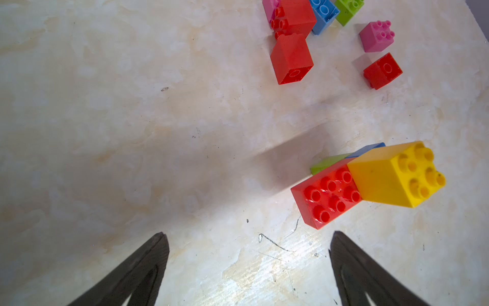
> If the photo were flipped vertically, which side would the green brick at column 347, row 13 be on, right or left?
right
> Relative to the green brick at column 347, row 13, is a rightward gripper move in the camera view a move toward or away from it?
toward
> During a right-to-left gripper sweep in the camera's view, is the pink brick at column 377, row 35 reached before or after the gripper's present spot?
before
